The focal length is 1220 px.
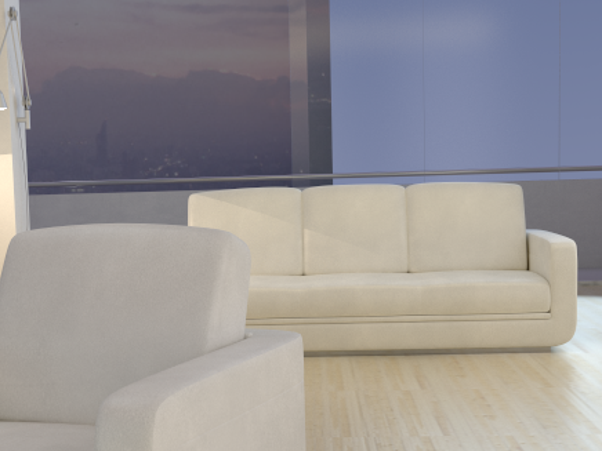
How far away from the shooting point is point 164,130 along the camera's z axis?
1497 centimetres

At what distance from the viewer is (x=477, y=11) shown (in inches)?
366

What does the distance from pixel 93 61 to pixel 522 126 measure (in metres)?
6.54

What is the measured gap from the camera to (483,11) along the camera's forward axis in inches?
366

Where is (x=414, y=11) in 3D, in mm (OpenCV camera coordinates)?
(837, -1580, 9299)

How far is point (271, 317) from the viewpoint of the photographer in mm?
6238

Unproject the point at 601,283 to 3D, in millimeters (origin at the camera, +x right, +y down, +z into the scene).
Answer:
(2248, 443, 9357)

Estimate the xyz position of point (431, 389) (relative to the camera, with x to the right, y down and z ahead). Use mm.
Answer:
(563, 713, 5314)

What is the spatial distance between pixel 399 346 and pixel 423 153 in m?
3.34

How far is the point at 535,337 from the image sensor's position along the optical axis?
6228 millimetres

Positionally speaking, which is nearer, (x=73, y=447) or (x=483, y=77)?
(x=73, y=447)

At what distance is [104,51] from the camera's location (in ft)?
47.2

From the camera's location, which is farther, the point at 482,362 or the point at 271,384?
the point at 482,362

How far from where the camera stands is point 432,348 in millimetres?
6242

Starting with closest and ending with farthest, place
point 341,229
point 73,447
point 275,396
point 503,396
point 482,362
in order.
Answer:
point 73,447 → point 275,396 → point 503,396 → point 482,362 → point 341,229

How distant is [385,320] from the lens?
6232 mm

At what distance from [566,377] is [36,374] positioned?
3203 mm

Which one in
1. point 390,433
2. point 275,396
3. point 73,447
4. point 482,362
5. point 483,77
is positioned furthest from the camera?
point 483,77

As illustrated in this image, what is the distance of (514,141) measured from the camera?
9.34 meters

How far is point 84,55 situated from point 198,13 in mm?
1716

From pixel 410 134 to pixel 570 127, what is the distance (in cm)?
118

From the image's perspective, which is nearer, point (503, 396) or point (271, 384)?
point (271, 384)

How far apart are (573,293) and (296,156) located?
355 cm
